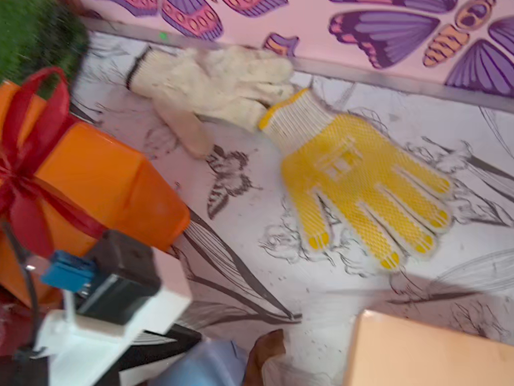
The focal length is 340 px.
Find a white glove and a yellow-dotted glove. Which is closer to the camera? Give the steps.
White glove: pixel (222, 88), depth ≈ 42.0 cm
Yellow-dotted glove: pixel (345, 165), depth ≈ 37.6 cm
Compare the depths: 37.6 < 42.0
Answer: yellow-dotted glove
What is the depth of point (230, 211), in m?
0.379
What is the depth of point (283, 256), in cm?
35.8
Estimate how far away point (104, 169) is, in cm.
27.8
